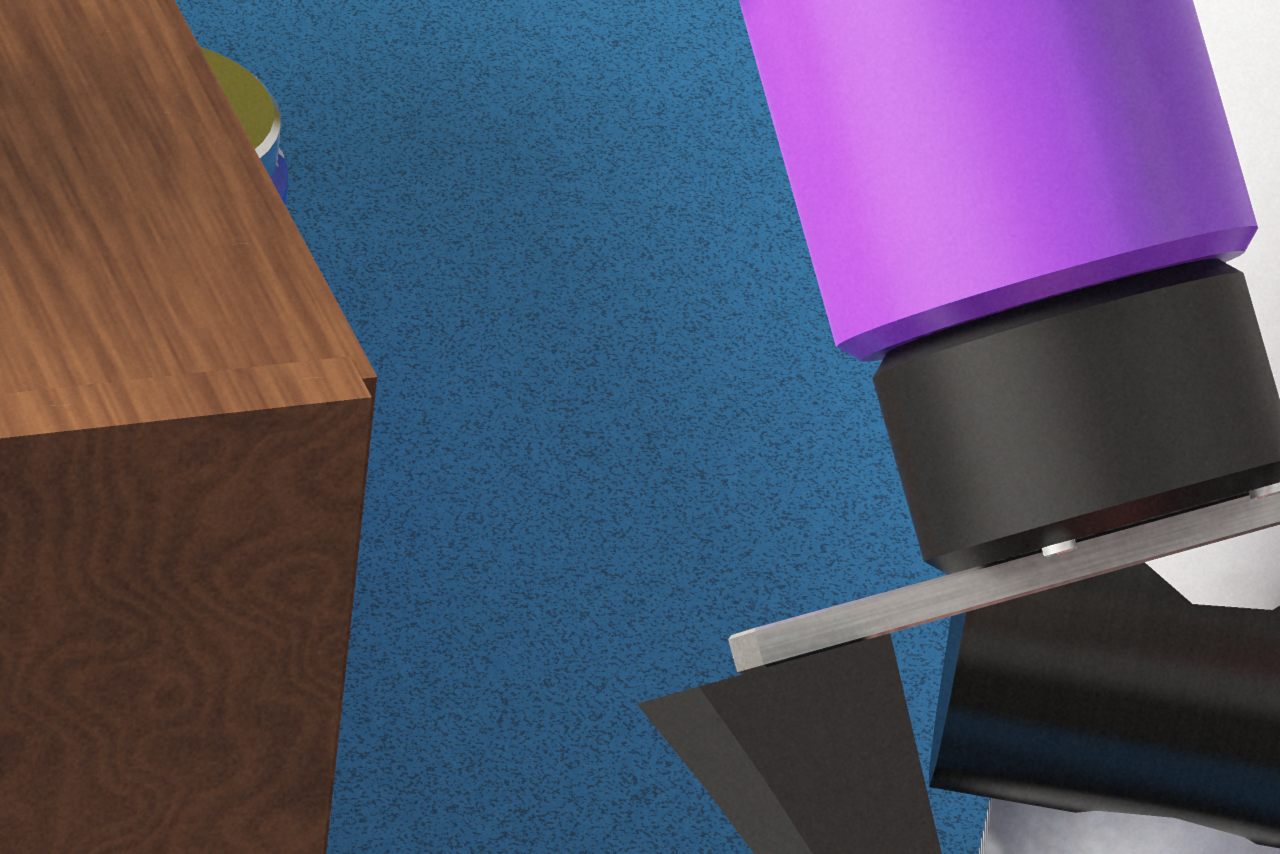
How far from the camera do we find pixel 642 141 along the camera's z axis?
5.304 feet

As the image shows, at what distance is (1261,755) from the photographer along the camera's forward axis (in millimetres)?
1102

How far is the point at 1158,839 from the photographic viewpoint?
44.68 inches

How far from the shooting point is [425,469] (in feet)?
4.758

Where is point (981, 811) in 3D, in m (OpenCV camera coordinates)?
(0.094, 0.106, 1.349)

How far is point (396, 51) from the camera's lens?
1645mm

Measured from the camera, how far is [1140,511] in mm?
709

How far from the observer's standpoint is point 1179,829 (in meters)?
1.132

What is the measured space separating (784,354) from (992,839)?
1.213 ft

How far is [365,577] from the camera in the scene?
1403 mm

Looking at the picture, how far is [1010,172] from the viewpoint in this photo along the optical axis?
2.317 ft

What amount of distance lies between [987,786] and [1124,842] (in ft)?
0.116

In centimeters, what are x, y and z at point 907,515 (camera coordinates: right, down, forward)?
(8.0, 2.6, 146.0)

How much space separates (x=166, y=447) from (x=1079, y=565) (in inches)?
10.70

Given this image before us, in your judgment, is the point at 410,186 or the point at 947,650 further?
the point at 410,186

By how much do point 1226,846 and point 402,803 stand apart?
273 mm

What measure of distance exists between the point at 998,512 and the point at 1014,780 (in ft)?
1.367

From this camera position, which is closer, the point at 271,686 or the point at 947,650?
the point at 271,686

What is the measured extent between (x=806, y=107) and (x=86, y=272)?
293mm

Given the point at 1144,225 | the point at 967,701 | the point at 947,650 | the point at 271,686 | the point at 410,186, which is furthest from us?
the point at 410,186

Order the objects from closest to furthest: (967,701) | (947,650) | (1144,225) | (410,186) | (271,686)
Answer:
1. (1144,225)
2. (271,686)
3. (967,701)
4. (947,650)
5. (410,186)

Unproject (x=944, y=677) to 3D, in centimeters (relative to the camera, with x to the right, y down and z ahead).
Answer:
(7.3, 6.0, 116.7)

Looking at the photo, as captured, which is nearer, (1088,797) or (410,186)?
(1088,797)
